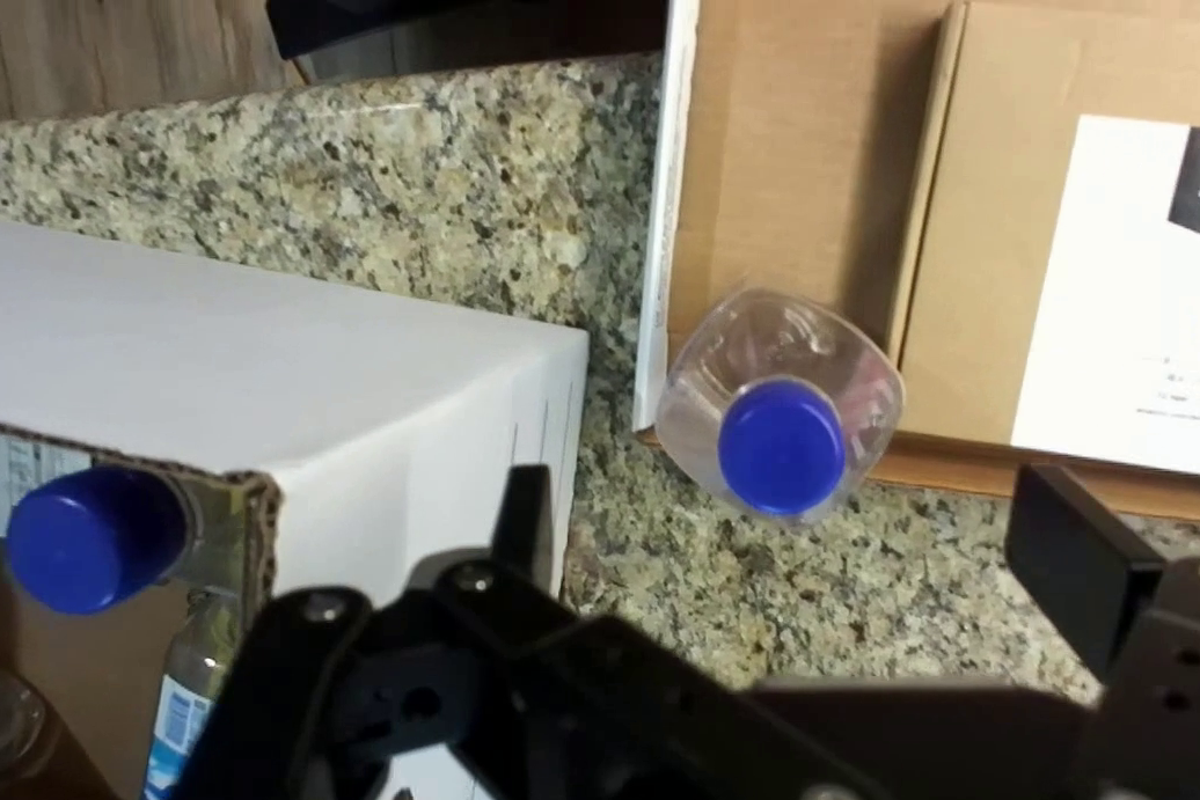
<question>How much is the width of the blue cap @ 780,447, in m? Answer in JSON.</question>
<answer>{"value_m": 0.029}</answer>
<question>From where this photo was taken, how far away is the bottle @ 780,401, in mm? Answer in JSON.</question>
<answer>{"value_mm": 200}</answer>
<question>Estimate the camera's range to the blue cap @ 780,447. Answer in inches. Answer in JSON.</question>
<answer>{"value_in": 7.8}</answer>
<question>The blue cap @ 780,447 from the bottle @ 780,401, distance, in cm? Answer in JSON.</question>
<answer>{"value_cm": 1.1}</answer>
